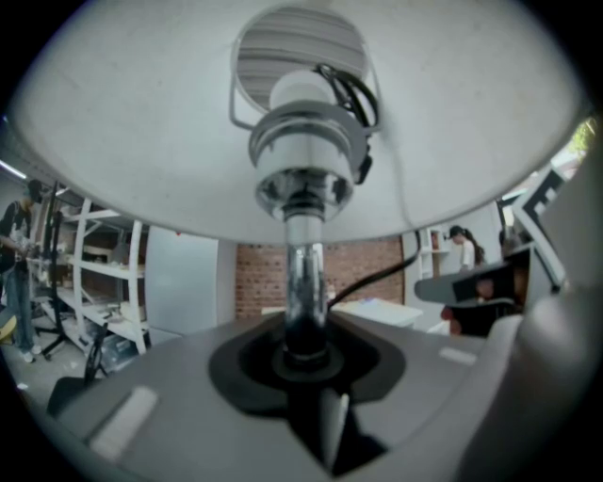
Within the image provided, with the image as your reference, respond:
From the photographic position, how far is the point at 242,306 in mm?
1227

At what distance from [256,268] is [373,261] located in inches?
52.54

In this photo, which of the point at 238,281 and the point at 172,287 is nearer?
the point at 172,287

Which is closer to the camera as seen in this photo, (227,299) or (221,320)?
(221,320)

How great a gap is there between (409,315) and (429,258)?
115.3cm

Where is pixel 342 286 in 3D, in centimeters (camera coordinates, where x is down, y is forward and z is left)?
(50.3, 147.5, -43.2)

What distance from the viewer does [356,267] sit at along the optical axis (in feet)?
5.079

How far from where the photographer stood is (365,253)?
5.255 ft

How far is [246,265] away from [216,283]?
1.930 ft

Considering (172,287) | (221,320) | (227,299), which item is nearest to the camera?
(172,287)

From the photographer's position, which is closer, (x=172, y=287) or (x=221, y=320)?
(x=172, y=287)

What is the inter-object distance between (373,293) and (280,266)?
1148 millimetres

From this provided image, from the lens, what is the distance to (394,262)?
1.685 meters

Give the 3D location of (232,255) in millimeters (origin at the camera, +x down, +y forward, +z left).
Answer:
(123, 1085, 573)

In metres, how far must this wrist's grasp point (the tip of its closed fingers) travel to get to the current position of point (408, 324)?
1.198

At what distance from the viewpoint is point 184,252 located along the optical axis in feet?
2.212

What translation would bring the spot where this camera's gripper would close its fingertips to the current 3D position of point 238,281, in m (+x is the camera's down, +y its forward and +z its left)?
(0.332, 1.149, 0.615)

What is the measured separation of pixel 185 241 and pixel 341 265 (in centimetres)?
140.3

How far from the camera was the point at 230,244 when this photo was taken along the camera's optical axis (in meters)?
1.019

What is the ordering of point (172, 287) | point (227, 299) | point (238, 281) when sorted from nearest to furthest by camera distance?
point (172, 287), point (227, 299), point (238, 281)

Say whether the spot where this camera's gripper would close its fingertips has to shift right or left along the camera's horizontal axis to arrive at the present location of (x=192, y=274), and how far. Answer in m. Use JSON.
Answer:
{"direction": "left", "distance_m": 0.624}

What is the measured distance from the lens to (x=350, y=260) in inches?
60.78

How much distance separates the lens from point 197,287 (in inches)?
26.25

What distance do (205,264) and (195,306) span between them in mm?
254

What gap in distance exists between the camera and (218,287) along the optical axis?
29.12 inches

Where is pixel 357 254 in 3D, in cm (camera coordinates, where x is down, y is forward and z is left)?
(16.3, 157.6, -63.3)
